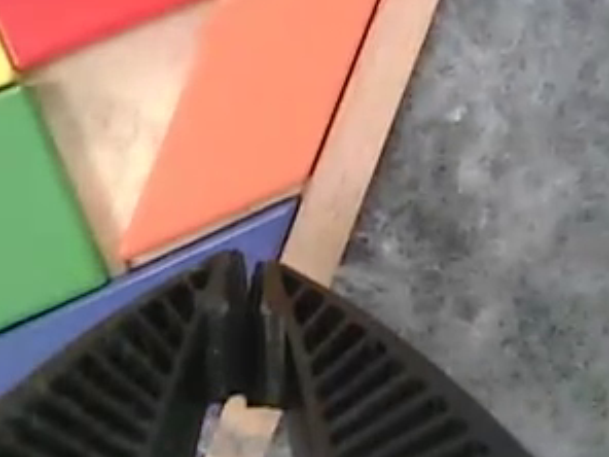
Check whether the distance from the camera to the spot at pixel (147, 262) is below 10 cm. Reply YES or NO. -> NO
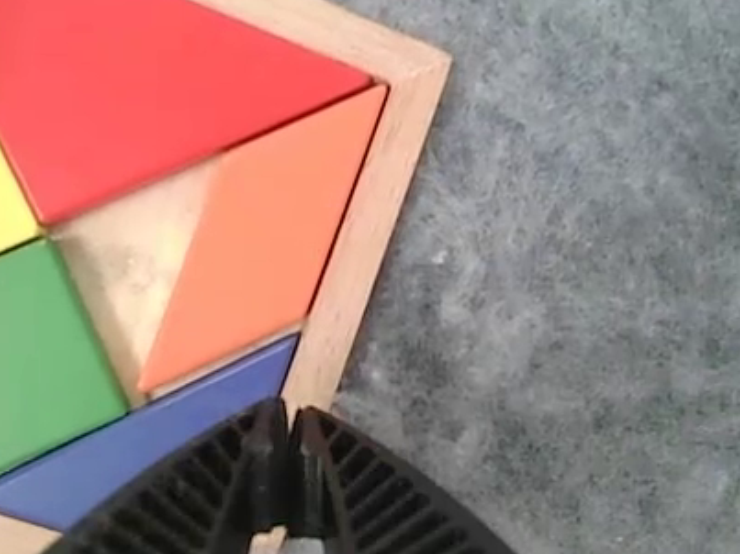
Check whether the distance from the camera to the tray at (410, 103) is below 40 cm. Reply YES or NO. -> YES
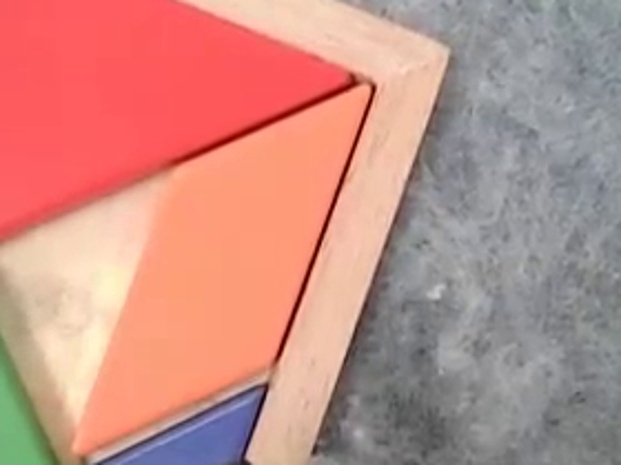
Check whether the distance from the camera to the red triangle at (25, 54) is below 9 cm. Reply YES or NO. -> NO
